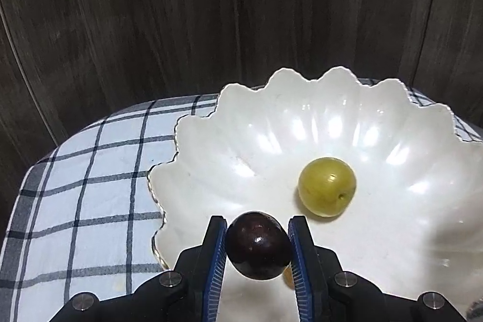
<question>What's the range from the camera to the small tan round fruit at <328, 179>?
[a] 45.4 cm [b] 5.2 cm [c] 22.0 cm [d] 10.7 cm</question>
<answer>c</answer>
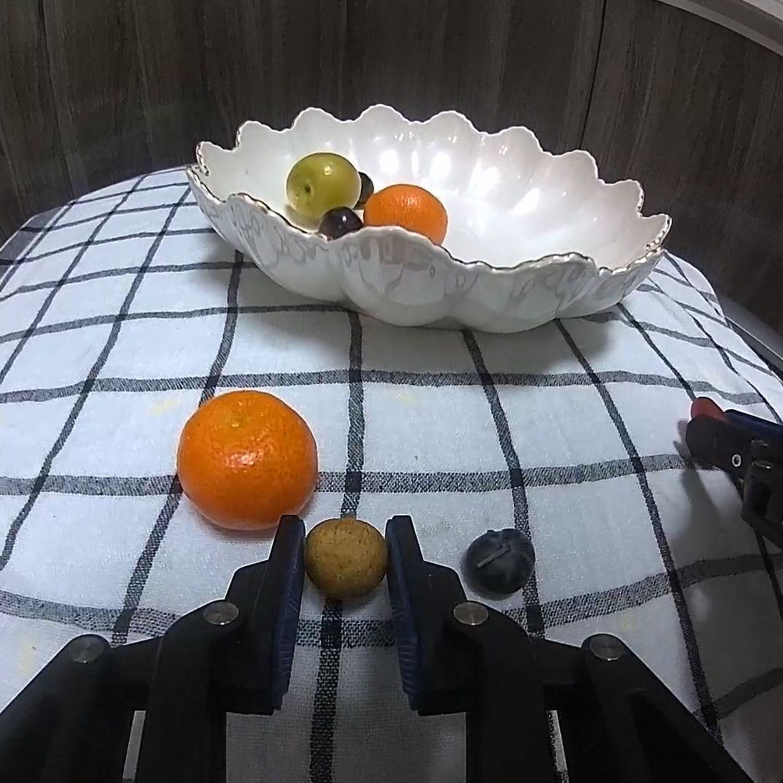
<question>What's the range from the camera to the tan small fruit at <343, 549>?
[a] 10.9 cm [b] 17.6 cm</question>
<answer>a</answer>
